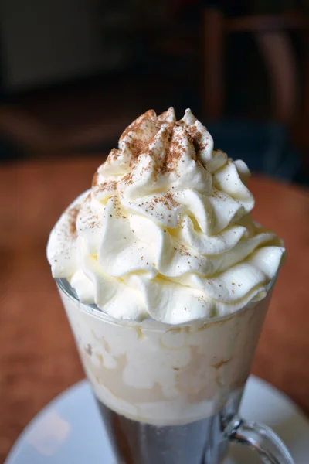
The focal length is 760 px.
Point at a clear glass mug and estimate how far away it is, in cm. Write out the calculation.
Location: (172, 383)
Endpoints: (63, 305), (290, 458)
Span in pixels = sqrt((290 - 63)^2 + (458 - 305)^2) = 274 px
True span ≈ 10.0 cm
Distance = focal length * true span / span in pixels = 760 * 10.0 / 274 = 27.7 cm
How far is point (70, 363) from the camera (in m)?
0.374
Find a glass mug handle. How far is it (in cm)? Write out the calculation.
Location: (258, 440)
Endpoints: (229, 422), (293, 461)
Span in pixels = sqrt((293 - 229)^2 + (461 - 422)^2) = 75 px
True span ≈ 3.0 cm
Distance = focal length * true span / span in pixels = 760 * 3.0 / 75 = 30.4 cm
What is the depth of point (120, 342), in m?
0.263
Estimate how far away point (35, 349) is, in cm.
37.9
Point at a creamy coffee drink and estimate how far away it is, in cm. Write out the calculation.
Location: (164, 288)
Endpoints: (164, 114), (168, 461)
Span in pixels = sqrt((168 - 164)^2 + (461 - 114)^2) = 347 px
True span ≈ 12.3 cm
Distance = focal length * true span / span in pixels = 760 * 12.3 / 347 = 26.9 cm
